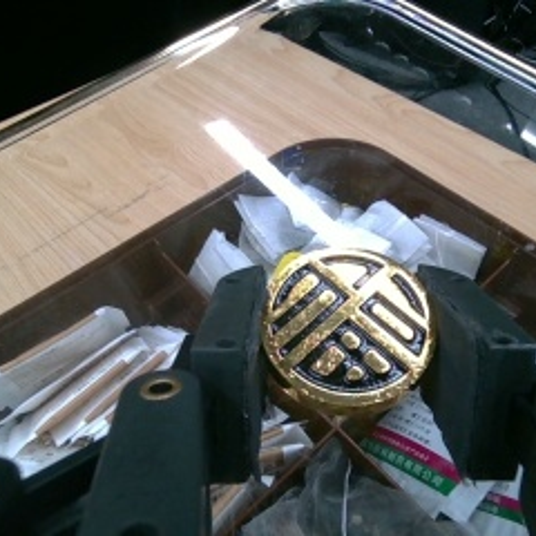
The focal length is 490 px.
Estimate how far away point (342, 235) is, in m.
0.25
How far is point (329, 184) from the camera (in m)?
0.28
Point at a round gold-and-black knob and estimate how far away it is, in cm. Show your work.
Location: (347, 329)
Edges: (348, 249), (348, 412)
Size in pixels = 412 - 249 = 163 px
Real size ≈ 3.1 cm
Depth = focal length * real size / size in pixels = 490 * 3.1 / 163 = 9.3 cm
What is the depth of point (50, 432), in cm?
20.0
